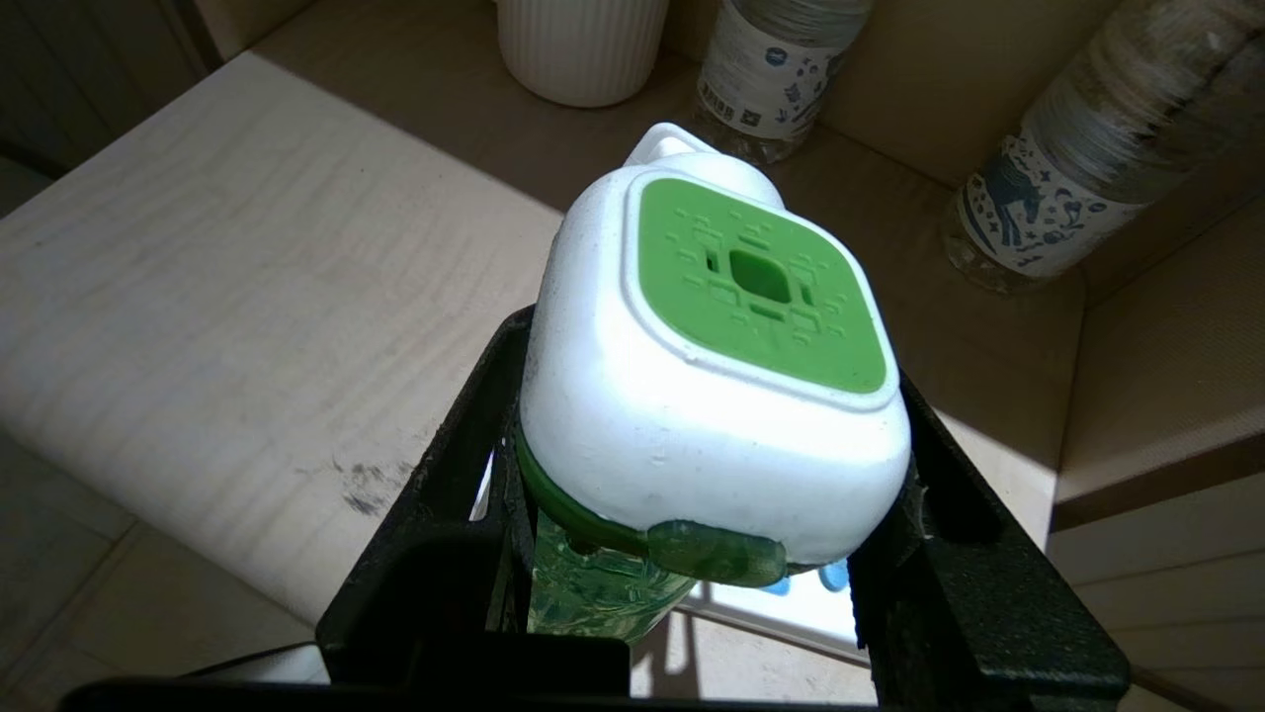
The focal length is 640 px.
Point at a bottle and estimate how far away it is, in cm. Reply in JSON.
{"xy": [1152, 100], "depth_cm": 24.4}
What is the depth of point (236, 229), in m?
0.305
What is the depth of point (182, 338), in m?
0.277
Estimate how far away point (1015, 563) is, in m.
0.077
